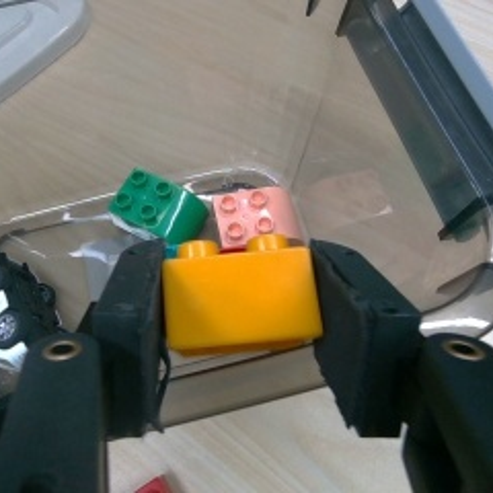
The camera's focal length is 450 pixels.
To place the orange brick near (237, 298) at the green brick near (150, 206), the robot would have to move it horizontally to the left in the image.
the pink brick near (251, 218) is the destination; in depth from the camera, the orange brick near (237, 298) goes farther
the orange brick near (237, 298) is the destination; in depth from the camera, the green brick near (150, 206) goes closer
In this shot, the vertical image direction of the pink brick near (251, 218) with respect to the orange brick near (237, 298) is up.
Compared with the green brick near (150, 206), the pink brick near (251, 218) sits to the right in the photo.
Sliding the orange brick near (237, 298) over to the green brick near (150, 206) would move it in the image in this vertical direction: up.
